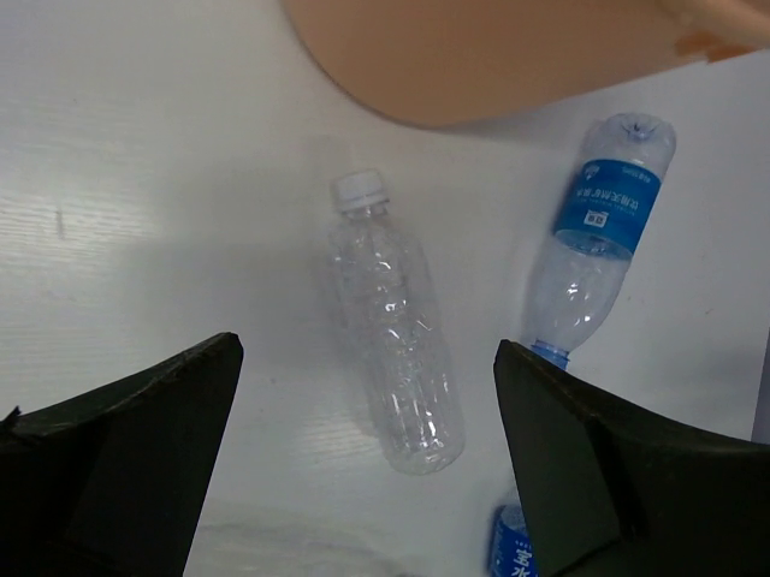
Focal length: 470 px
Width-wise, the bottle at 383,285 comes in at 0.074 m.
